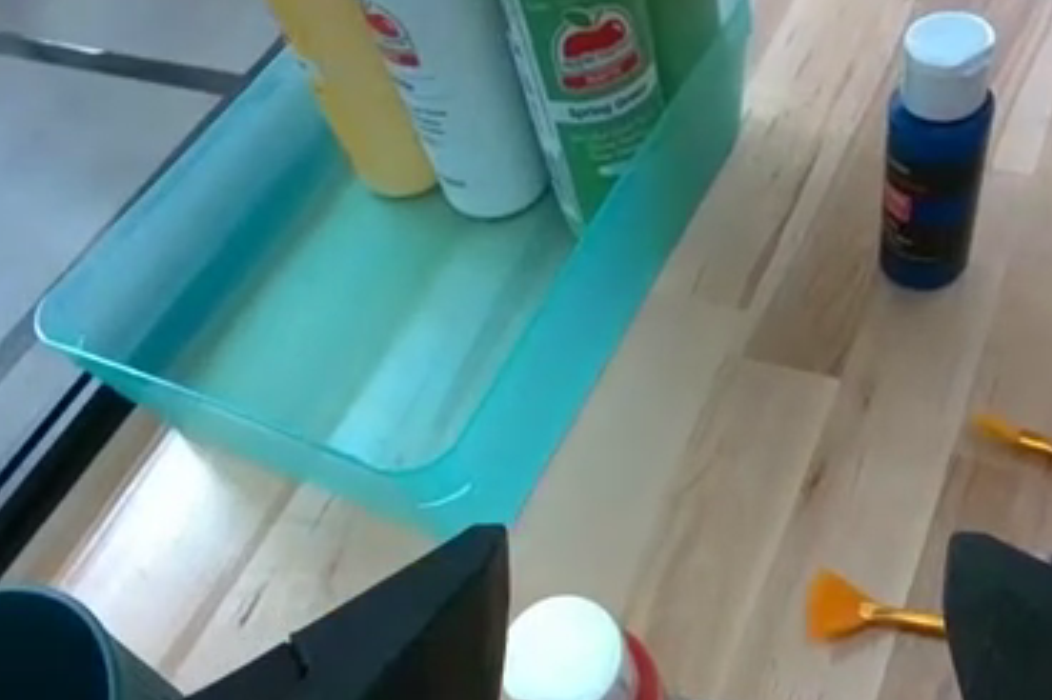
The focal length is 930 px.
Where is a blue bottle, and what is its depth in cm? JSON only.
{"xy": [941, 107], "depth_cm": 28.5}
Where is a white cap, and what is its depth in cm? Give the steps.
Pixel: (947, 47)
Edge pixels: (947, 12), (947, 121)
Apparent size = 121 - 12 = 109 px
True size: about 3.3 cm
Depth = focal length * true size / apparent size = 930 * 3.3 / 109 = 28.2 cm
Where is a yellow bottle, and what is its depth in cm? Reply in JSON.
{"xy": [390, 158], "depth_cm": 40.9}
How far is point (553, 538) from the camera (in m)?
0.32
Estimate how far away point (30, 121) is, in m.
2.13
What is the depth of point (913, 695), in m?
0.27
